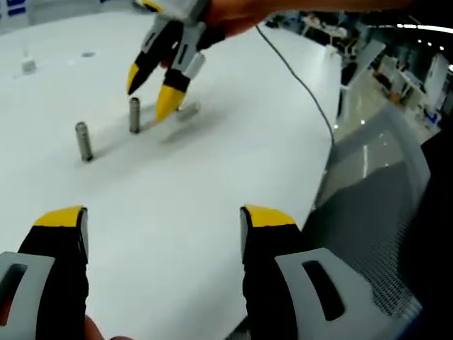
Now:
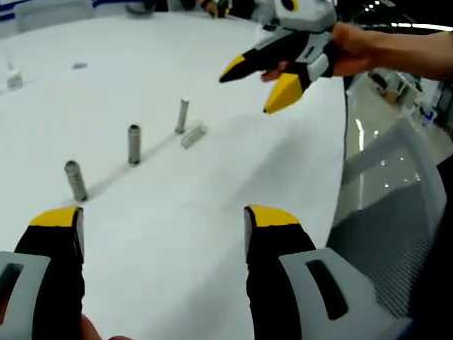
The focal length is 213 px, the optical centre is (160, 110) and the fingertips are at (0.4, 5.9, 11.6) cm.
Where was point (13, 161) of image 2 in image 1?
[27, 131]
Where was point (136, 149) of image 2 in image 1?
[136, 119]
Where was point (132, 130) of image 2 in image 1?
[133, 101]
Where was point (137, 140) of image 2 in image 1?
[137, 111]
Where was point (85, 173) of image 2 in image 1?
[91, 139]
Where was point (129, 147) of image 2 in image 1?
[130, 118]
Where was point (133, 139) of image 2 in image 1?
[134, 110]
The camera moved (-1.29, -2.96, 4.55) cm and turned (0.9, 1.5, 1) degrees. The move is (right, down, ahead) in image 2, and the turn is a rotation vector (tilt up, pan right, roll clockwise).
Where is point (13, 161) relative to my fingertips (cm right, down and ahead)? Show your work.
Same point in image 1: (27, 131)
Lens distortion: too large to triangulate
Depth: about 23.5 cm
Right of the camera: about -20.2 cm
Down from the camera: about 7.1 cm
From the fingertips = (right, down, depth) - fingertips = (-20.2, 7.1, 23.5) - (0.4, 5.9, 11.6) = (-20.6, 1.2, 11.9) cm
Between the fingers? no
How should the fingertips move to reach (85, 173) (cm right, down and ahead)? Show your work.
Same point in image 1: (91, 139)
Lens distortion: too large to triangulate
Depth: about 24.2 cm
Right of the camera: about -9.2 cm
Down from the camera: about 7.8 cm
From the fingertips = (right, down, depth) - fingertips = (-9.2, 7.8, 24.2) - (0.4, 5.9, 11.6) = (-9.6, 1.9, 12.6) cm
Between the fingers? no
